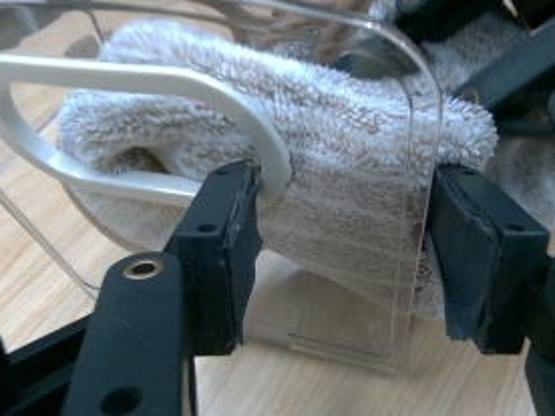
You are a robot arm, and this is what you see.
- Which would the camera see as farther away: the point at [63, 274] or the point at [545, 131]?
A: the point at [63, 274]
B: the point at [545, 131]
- A
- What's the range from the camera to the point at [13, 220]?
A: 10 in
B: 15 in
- A
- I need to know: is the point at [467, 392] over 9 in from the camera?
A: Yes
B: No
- B
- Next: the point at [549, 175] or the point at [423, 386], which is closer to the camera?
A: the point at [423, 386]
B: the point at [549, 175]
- B
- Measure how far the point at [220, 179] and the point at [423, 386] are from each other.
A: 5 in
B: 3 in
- A
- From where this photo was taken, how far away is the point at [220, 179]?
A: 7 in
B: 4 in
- B
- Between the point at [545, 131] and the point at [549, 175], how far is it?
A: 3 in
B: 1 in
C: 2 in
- B
